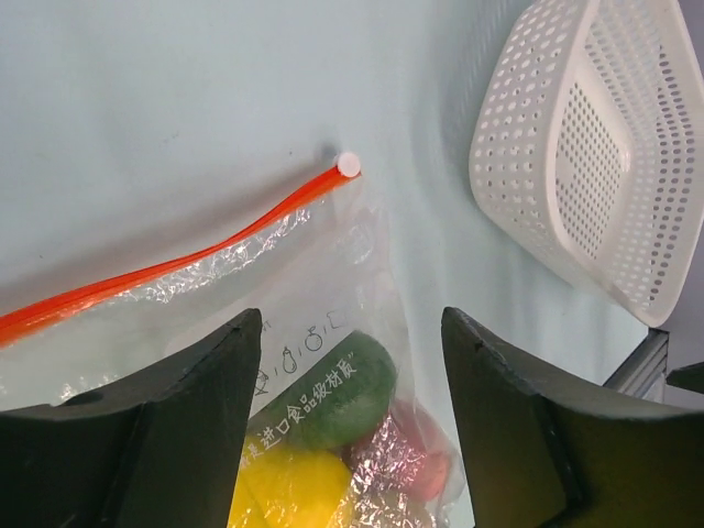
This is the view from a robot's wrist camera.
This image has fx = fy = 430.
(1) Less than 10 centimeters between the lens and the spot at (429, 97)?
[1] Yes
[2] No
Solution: [2] No
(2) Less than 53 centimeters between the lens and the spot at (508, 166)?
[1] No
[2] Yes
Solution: [2] Yes
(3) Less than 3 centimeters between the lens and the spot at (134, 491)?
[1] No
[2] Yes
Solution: [1] No
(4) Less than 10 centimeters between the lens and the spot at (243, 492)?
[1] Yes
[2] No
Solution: [2] No
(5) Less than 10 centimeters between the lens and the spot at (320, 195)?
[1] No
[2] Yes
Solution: [1] No
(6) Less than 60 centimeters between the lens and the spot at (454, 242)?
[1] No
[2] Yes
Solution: [2] Yes
